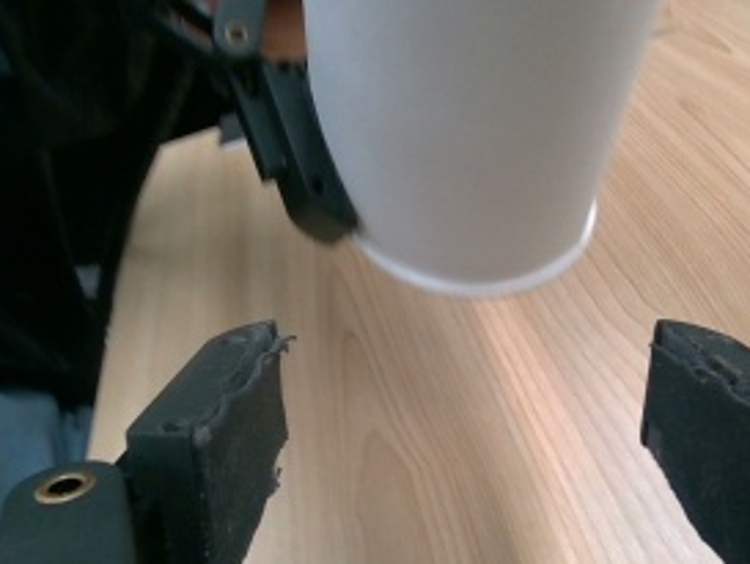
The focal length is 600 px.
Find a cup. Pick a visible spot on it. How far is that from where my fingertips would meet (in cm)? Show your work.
Where the fingertips would meet: at (463, 364), depth ≈ 11.2 cm
Cup: at (468, 136), depth ≈ 10.4 cm
Ahead = object depth - fingertip depth = 10.4 - 11.2 = -0.8 cm
Right of the fingertips ≈ 0.0 cm
Down from the fingertips ≈ -4.0 cm
Straight-line distance = √(ahead² + right² + down²) = √((-0.8)² + 0.0² + (-4.0)²) = 4.1 cm
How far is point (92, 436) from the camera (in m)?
0.274
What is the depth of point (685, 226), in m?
0.282
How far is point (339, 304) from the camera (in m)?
0.297
